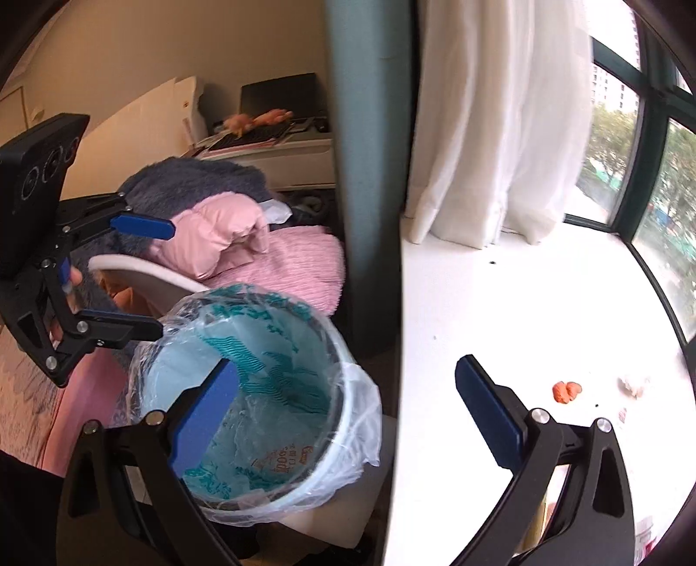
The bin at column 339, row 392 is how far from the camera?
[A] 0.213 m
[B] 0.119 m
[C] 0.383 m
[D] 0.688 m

A

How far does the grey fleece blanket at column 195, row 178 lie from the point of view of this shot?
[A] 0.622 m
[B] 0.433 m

B

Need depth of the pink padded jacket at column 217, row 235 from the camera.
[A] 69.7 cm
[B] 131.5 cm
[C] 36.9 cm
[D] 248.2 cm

C

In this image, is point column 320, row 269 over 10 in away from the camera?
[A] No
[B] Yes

B

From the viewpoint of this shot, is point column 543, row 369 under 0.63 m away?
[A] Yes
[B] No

A

